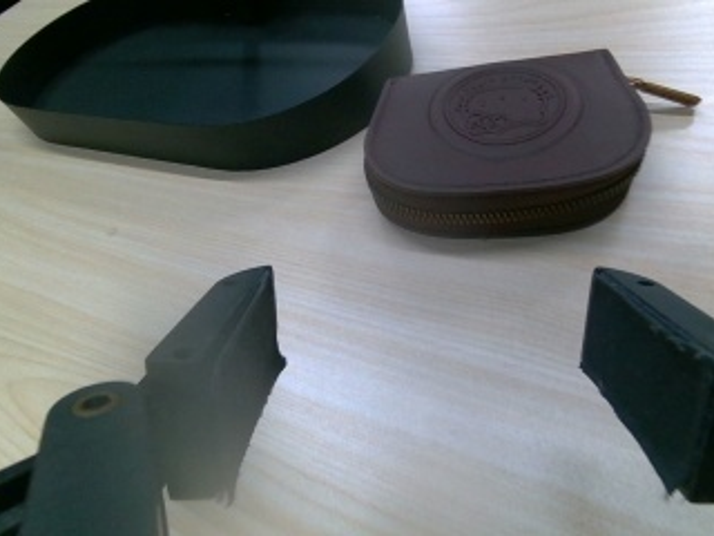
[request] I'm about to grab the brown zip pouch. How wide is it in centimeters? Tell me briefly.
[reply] About 10.3 centimetres.
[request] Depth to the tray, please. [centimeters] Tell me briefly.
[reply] 30.9 centimetres from the camera.
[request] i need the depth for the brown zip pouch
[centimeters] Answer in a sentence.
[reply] It's 18.1 centimetres away.
